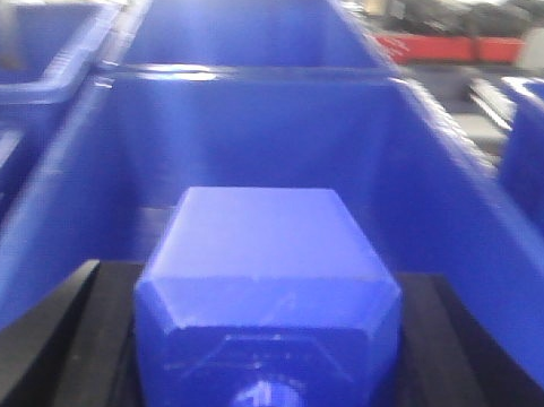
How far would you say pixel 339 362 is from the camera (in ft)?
0.274

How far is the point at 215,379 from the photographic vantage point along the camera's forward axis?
8.3 cm

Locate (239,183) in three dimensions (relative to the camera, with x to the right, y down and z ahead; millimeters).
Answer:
(-40, -24, 670)

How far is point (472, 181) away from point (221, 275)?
15.78 inches

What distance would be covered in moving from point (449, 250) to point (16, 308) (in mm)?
340

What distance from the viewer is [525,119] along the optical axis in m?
0.608

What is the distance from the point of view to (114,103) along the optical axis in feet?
1.970

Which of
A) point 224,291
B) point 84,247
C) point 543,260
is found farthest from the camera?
point 84,247

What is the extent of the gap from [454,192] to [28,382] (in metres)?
0.448

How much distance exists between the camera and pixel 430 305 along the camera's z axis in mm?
103

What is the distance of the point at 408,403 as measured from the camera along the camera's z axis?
3.33 inches

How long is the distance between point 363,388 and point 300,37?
3.240 ft

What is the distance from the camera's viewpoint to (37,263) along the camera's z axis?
0.367 meters

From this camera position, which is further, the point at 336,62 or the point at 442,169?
the point at 336,62

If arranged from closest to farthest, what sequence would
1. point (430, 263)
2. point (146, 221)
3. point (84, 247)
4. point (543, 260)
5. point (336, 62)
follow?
point (543, 260), point (84, 247), point (430, 263), point (146, 221), point (336, 62)

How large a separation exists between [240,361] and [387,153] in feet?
1.914

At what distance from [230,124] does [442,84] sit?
663mm

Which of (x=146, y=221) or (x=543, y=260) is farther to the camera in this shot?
(x=146, y=221)

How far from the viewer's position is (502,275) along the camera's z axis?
403mm

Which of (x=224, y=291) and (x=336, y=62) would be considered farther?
(x=336, y=62)

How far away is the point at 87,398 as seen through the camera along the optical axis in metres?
0.081

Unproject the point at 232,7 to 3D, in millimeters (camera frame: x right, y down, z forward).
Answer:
(-71, -351, 985)

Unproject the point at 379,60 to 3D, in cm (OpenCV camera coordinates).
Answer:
(13.1, -17.5, 68.3)
